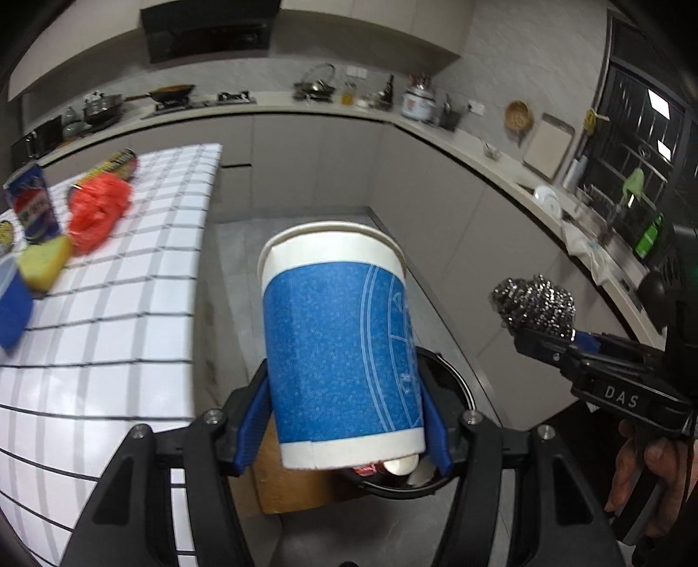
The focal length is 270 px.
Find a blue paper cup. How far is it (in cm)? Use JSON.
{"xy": [338, 329], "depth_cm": 8.5}
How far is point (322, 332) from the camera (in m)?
0.085
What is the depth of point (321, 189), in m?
1.710
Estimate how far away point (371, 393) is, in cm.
7.9
